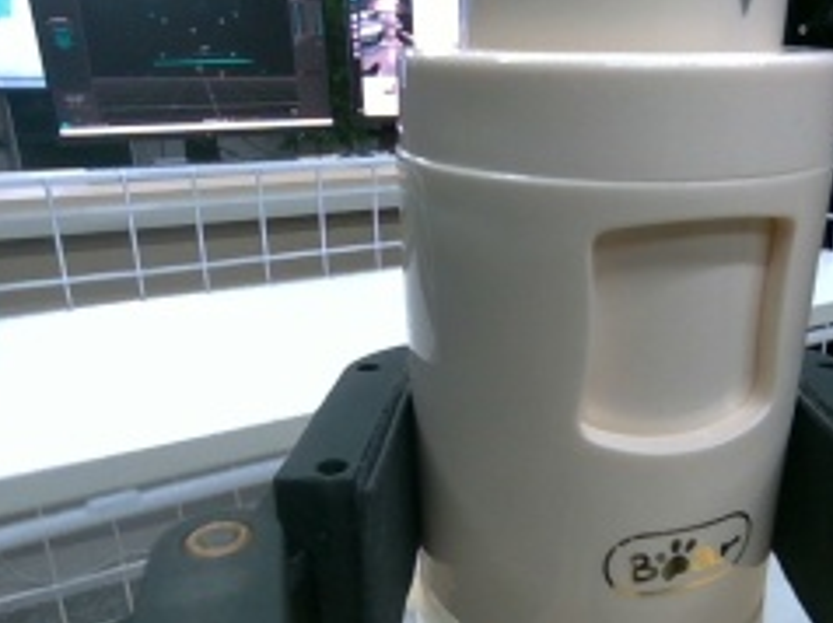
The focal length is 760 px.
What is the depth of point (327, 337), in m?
0.251
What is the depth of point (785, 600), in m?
0.423
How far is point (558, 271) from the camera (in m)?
0.065
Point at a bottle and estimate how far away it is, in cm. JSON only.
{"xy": [621, 124], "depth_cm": 6.1}
